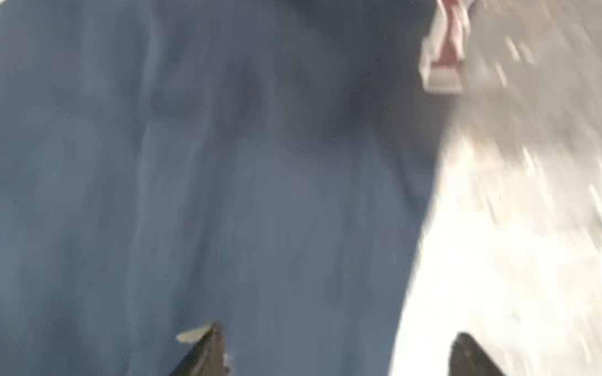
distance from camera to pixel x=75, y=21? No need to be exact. Approximately 17 cm
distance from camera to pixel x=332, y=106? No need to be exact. Approximately 15 cm
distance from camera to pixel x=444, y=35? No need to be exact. Approximately 14 cm
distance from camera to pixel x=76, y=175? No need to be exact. Approximately 19 cm
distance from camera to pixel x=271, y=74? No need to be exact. Approximately 16 cm
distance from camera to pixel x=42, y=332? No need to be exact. Approximately 22 cm
